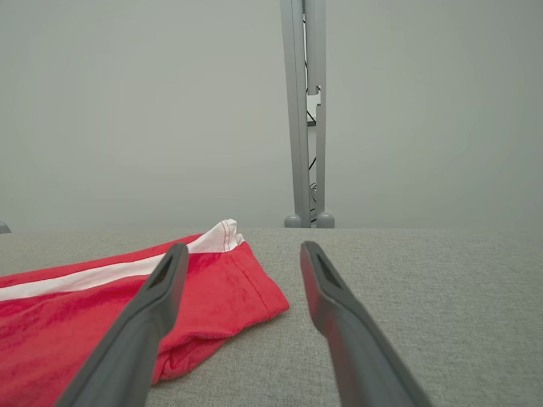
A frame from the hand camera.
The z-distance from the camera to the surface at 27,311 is 0.194m.
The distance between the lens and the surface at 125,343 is 0.059m.
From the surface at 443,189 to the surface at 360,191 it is 0.151m.
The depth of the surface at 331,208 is 0.645m.
